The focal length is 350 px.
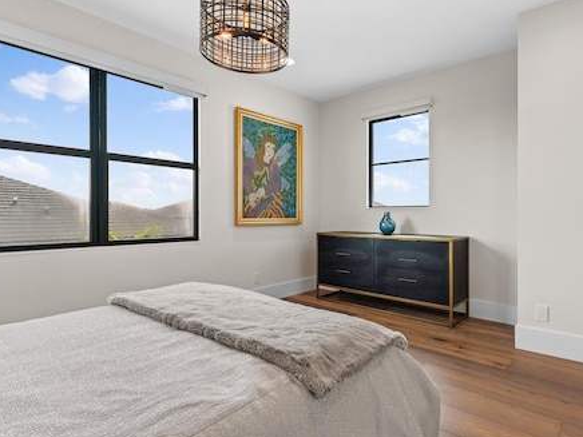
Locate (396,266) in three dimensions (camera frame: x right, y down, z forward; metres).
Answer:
(1.10, 0.49, 3.49)

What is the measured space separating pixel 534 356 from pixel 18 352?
295 centimetres

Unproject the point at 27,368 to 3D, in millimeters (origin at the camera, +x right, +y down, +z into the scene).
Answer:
(-783, 451, 1154)

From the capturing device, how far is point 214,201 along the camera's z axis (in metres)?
3.69

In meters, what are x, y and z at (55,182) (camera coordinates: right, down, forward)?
(-1.73, -0.27, 2.83)

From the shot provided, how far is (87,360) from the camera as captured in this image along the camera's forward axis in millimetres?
1199

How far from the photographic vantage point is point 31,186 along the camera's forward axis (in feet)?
8.97

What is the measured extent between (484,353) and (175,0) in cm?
346

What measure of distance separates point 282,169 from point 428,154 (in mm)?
1723

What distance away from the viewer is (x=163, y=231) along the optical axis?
3.39 metres

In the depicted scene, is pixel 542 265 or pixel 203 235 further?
pixel 203 235

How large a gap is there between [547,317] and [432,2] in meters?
2.48

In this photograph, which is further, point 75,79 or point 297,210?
point 297,210

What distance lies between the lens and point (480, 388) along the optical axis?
1.98m

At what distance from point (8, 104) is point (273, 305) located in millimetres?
2431

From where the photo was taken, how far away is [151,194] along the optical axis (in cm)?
333

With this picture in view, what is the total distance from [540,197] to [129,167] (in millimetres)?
3364

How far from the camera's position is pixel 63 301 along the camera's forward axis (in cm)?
278

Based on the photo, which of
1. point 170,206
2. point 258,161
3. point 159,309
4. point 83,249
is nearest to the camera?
point 159,309

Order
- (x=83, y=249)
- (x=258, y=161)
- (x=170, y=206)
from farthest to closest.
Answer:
1. (x=258, y=161)
2. (x=170, y=206)
3. (x=83, y=249)

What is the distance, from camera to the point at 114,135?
3.11 meters

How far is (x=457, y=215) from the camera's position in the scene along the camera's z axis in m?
3.48

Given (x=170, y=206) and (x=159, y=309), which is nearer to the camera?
(x=159, y=309)
